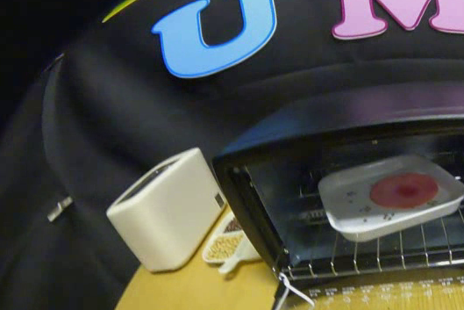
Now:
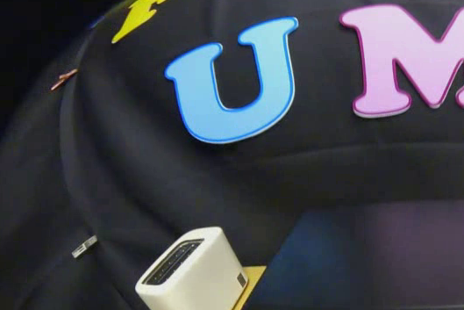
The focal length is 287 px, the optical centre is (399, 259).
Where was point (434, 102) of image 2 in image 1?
[409, 25]
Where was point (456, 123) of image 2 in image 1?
[430, 45]
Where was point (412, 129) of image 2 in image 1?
[389, 50]
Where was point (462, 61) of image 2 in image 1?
out of view
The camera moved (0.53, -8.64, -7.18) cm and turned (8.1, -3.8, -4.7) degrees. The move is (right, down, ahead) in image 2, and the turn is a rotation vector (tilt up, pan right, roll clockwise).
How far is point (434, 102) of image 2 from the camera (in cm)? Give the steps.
In image 1: (409, 25)
Lens distortion: too large to triangulate
Depth by eye: about 54.3 cm
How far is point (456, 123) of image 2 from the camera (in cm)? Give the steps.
In image 1: (430, 45)
Lens distortion: too large to triangulate
Depth by eye: about 57.8 cm
